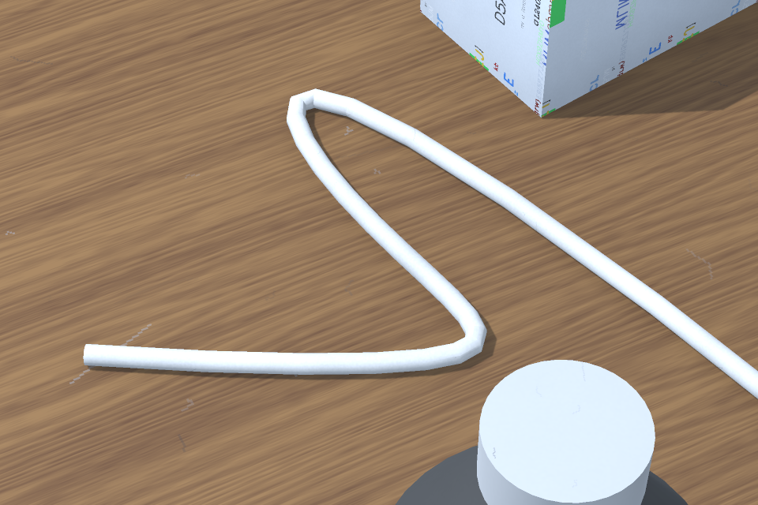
Depth comparison of point (538, 474) and point (258, 365): the farther is point (258, 365).
The depth of point (418, 255) is 53.2 cm.
The distance from the camera to point (157, 110) comes out to 58.4 cm.
The distance from the camera to point (0, 106) is 58.6 cm.
Seen from the camera, point (510, 475) lies at a depth of 28.6 cm.
The camera is separated from point (302, 153) by 56.5 cm.
